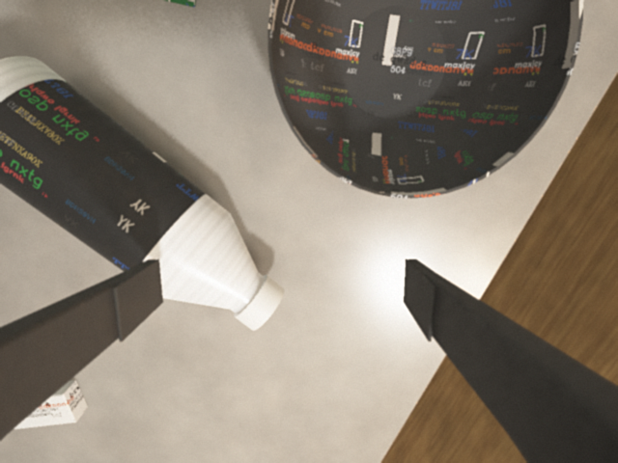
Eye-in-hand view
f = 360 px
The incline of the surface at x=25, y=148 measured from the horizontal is 12°.
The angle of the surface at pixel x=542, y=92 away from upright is 6°.
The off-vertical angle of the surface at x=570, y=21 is 1°.
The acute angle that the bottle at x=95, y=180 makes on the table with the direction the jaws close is 42°.
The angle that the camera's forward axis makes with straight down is 18°.
